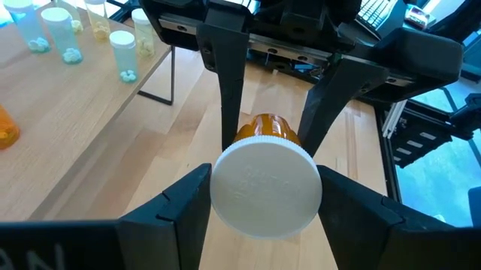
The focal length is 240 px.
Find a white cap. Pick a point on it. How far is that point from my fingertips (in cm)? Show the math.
Where the fingertips would meet: pixel (265, 180), depth ≈ 11.0 cm
White cap: pixel (266, 184), depth ≈ 9.6 cm
Ahead = object depth − fingertip depth = 9.6 − 11.0 = -1.4 cm
Right of the fingertips ≈ -0.1 cm
Down from the fingertips ≈ 0.0 cm
Straight-line distance = √(ahead² + right² + down²) = √((-1.4)² + (-0.1)² + 0.0²) = 1.4 cm
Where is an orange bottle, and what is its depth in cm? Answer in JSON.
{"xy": [9, 128], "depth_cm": 23.5}
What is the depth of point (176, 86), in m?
0.543
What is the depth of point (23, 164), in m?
0.232
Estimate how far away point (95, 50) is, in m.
0.337
